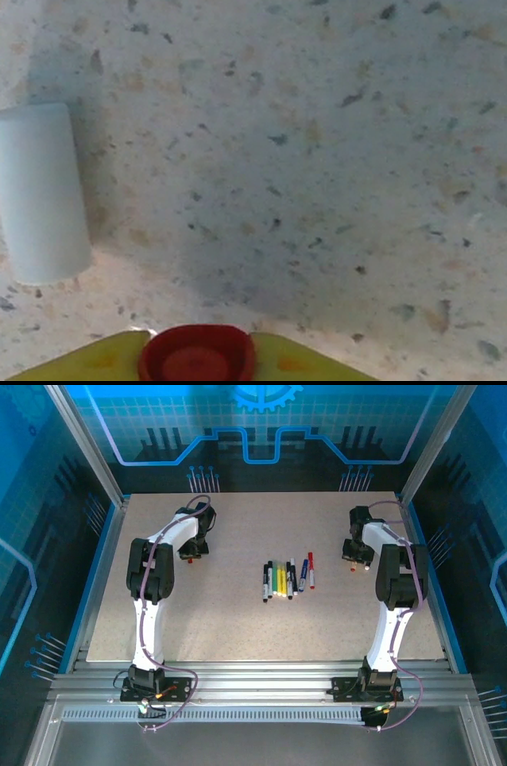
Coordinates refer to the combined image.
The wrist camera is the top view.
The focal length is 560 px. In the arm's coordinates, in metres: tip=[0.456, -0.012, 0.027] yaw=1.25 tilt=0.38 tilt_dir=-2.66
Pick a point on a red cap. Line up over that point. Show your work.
Red cap: pixel (196, 364)
Spot straight below the gripper: (195, 366)
Error right in the picture ≈ 0.003 m
Error up in the picture ≈ 0.009 m
Picture right, in the arm's axes = (cos(yaw), sin(yaw)) = (cos(1.25), sin(1.25)) = (0.315, 0.949)
Picture up, in the arm's axes = (-sin(yaw), cos(yaw)) = (-0.949, 0.315)
Move = error right * picture right + error up * picture up = 0.003 * (0.315, 0.949) + 0.009 * (-0.949, 0.315) = (-0.008, 0.006) m
Goal = tip + move = (0.456, -0.012) + (-0.008, 0.006) = (0.448, -0.006) m
Distance to move = sqrt((-0.008)^2 + 0.006^2) = 0.010 m
Already lined up (within 0.02 m)? 0.010 < 0.02, so yes
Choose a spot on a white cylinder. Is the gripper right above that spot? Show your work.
White cylinder: pixel (37, 192)
Spot straight below the gripper: (195, 366)
Error right in the picture ≈ -0.029 m
Error up in the picture ≈ 0.028 m
Picture right, in the arm's axes = (cos(yaw), sin(yaw)) = (cos(1.25), sin(1.25)) = (0.315, 0.949)
Picture up, in the arm's axes = (-sin(yaw), cos(yaw)) = (-0.949, 0.315)
Move = error right * picture right + error up * picture up = -0.029 * (0.315, 0.949) + 0.028 * (-0.949, 0.315) = (-0.036, -0.019) m
Goal = tip + move = (0.456, -0.012) + (-0.036, -0.019) = (0.420, -0.031) m
Distance to move = sqrt((-0.036)^2 + (-0.019)^2) = 0.041 m
Lined up (within 0.02 m)? 0.041 >= 0.02, so no
